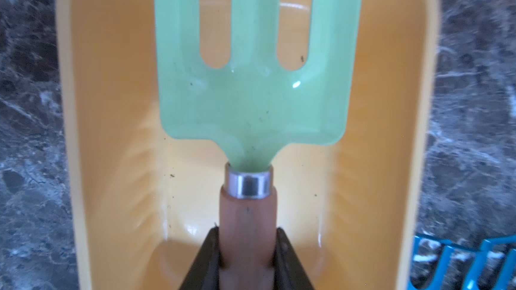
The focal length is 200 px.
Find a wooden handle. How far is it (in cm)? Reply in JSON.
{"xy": [248, 217], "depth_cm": 6.9}
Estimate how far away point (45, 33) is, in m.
0.142
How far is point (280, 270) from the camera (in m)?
0.070
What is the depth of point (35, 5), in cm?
13.9
